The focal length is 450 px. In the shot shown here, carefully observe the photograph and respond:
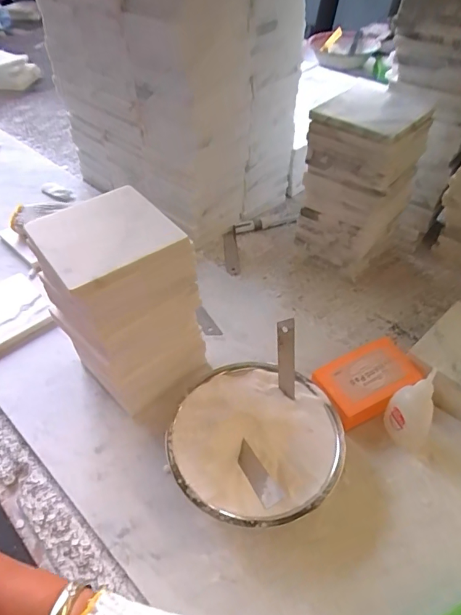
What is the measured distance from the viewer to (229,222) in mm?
671

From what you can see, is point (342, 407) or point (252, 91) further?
point (252, 91)

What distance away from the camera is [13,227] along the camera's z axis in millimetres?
637

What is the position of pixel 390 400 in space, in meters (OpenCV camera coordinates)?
(0.151, 0.087, 0.420)

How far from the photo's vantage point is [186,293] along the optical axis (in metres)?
0.393

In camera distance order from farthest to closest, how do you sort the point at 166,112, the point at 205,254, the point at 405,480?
the point at 205,254 → the point at 166,112 → the point at 405,480

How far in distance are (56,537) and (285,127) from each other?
0.578 meters

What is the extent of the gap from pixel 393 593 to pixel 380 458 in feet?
0.344

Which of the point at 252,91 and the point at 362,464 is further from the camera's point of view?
the point at 252,91

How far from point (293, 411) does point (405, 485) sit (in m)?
0.115

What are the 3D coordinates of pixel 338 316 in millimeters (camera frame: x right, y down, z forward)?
(134, 11, 551)

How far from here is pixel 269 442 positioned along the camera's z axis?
39.4 cm

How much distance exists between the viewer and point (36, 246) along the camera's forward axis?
1.155 ft

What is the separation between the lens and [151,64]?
0.521 meters

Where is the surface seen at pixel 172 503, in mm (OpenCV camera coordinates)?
(-51, 170, 387)

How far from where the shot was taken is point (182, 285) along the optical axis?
1.247ft

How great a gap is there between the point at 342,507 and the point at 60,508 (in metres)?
0.247

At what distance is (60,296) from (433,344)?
362 mm

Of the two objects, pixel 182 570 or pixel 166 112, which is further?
pixel 166 112

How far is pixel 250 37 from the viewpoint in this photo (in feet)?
1.687

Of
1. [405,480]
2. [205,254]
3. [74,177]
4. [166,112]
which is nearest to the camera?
[405,480]

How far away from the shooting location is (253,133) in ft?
1.996

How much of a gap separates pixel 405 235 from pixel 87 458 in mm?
499
